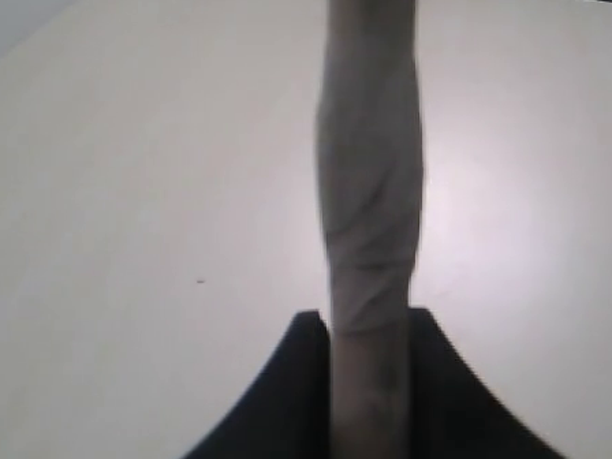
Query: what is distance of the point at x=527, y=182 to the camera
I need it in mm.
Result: 520
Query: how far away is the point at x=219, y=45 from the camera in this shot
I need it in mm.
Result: 661
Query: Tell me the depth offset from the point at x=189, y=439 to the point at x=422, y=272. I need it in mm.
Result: 95
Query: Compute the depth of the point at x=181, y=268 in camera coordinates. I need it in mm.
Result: 429
